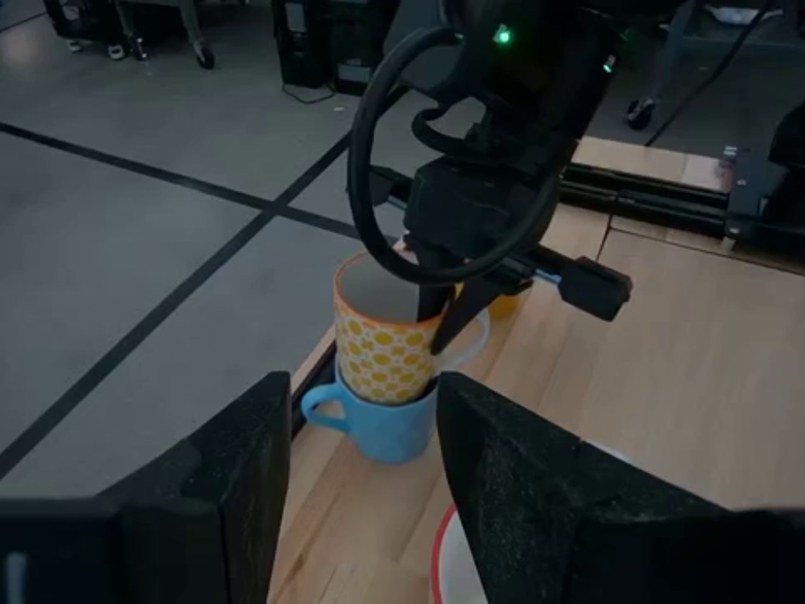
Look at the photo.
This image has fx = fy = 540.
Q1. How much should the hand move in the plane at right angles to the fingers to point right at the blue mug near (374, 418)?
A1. 2.7 cm to the right, 16.7 cm down

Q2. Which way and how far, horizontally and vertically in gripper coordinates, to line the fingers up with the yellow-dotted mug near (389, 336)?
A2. 3.1 cm to the right, 8.2 cm down

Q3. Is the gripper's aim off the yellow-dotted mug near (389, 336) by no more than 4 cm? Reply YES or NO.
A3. NO

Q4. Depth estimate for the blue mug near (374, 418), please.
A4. 41.6 cm

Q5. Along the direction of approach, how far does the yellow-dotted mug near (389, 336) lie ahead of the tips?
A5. 22.8 cm

